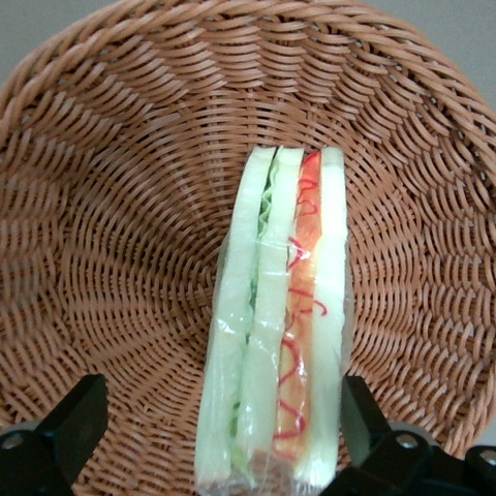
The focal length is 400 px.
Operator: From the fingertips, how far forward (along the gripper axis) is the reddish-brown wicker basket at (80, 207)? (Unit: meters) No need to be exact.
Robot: around 0.07m
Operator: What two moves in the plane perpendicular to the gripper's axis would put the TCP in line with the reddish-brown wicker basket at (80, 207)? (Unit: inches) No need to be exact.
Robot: 3in left, then 3in up
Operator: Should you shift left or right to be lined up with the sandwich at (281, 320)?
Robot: right
